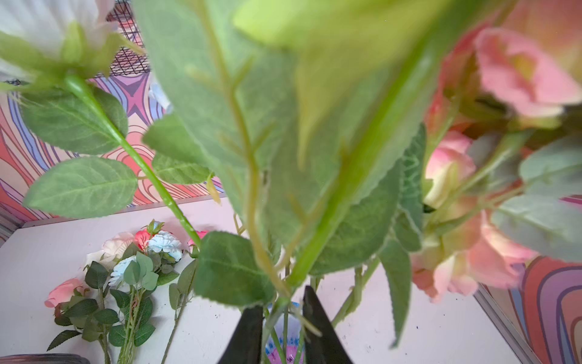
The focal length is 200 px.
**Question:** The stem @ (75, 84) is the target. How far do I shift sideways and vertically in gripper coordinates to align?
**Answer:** left by 10.8 centimetres and up by 8.2 centimetres

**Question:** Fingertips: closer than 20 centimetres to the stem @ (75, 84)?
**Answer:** yes

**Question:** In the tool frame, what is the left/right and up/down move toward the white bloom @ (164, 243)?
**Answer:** left by 24.0 centimetres and down by 21.8 centimetres

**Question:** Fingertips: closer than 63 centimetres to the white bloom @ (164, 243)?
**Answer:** yes

